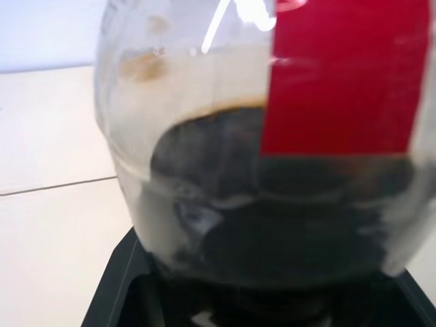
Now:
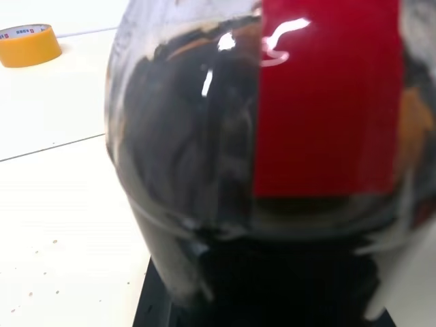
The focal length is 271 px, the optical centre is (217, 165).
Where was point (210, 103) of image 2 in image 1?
moved
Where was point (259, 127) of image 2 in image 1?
on the gripper
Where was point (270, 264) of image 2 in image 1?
on the gripper
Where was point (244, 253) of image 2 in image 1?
on the gripper
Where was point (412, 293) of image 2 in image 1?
out of view
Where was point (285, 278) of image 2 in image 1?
on the gripper
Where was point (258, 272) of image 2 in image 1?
on the gripper
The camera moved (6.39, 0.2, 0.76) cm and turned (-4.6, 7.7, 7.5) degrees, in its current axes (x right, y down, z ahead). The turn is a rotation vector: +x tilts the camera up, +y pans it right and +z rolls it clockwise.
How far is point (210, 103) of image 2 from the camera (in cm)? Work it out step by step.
In image 1: it moved, so can't triangulate
Depth by eye ≈ 7.6 cm
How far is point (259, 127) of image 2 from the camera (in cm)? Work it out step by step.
In image 1: it moves with the camera, so can't triangulate
Depth by eye ≈ 7.8 cm
